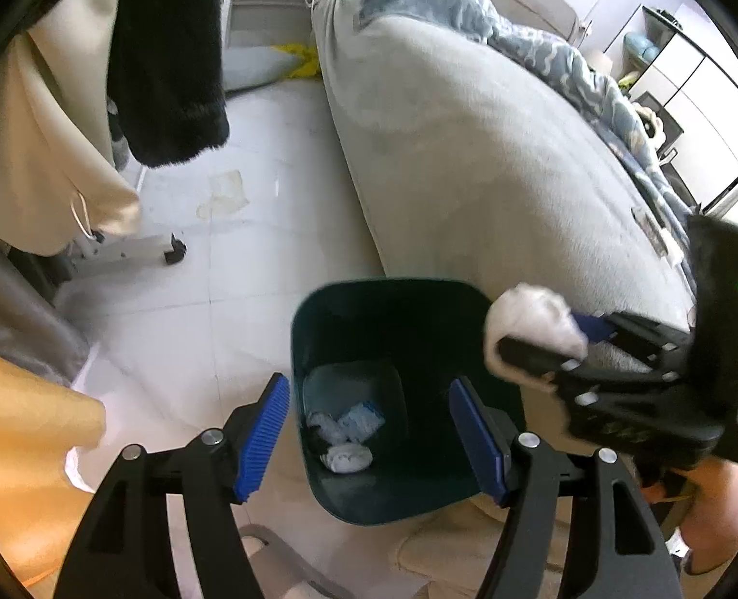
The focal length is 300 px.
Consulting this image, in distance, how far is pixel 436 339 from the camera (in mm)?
402

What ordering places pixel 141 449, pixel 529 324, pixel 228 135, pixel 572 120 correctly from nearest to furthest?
1. pixel 141 449
2. pixel 529 324
3. pixel 228 135
4. pixel 572 120

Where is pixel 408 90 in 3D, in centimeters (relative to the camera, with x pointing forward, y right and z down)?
(41.5, 6.7, -35.9)

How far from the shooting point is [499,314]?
0.167 m

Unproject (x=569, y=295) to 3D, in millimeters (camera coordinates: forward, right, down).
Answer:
(224, 181, -4)

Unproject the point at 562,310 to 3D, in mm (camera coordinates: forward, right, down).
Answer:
(161, 124, 7)

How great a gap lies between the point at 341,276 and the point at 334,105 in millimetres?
480

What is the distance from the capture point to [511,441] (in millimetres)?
77

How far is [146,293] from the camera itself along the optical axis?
1.519 feet

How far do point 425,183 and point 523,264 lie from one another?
0.640 ft

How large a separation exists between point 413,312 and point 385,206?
0.728 ft

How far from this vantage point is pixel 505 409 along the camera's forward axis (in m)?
0.286

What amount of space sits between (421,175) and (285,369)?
0.390 metres

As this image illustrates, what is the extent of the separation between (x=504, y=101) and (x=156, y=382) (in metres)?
0.703

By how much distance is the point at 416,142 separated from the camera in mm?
402

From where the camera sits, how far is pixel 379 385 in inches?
20.34

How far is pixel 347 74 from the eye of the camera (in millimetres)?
606

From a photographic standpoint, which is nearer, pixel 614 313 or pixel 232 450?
pixel 232 450

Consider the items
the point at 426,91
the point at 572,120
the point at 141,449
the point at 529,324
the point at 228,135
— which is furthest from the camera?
the point at 572,120

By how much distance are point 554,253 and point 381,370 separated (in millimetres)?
373

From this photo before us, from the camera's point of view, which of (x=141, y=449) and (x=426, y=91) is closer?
(x=141, y=449)

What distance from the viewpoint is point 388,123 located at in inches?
18.28
